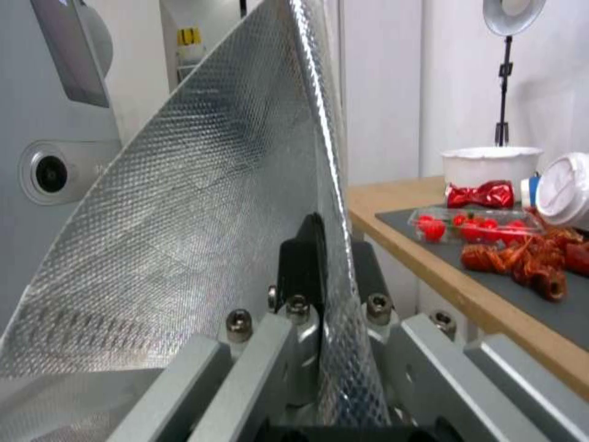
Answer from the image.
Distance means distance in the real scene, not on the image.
distance pixel (294, 285) and pixel (291, 60) -> 8.8cm
Is pixel (438, 81) at less than 60cm from the camera? Return a boolean. -> false
Please give distance of pixel (395, 16) from pixel (573, 110). -> 77.0cm
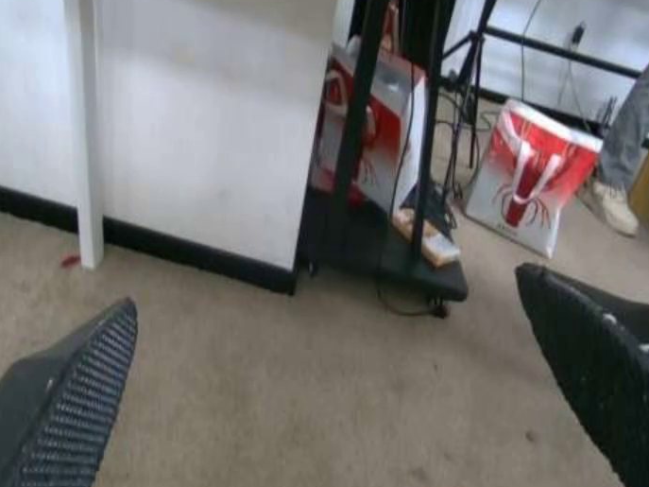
distance pixel (635, 232) and pixel (4, 60) -> 210.2cm
Is pixel (25, 151) at less than 200cm from the camera? Return a boolean. -> true
Please give distance of pixel (515, 37) from pixel (25, 151). -> 242.3cm
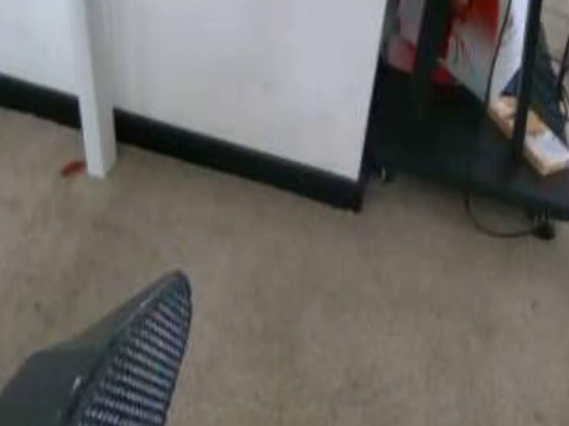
distance pixel (286, 290) and pixel (367, 346) -> 14.1cm
Is pixel (164, 107) at less than 70cm from the camera? Return a boolean. -> false
Please give distance of pixel (413, 25) from pixel (253, 69). -> 34.9cm
